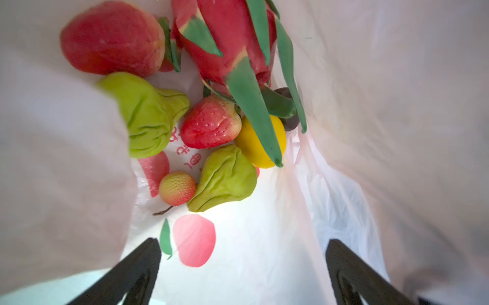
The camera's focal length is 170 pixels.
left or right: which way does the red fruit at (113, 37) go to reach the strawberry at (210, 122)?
right
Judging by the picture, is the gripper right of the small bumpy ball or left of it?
right
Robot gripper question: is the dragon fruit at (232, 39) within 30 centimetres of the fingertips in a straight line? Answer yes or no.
yes
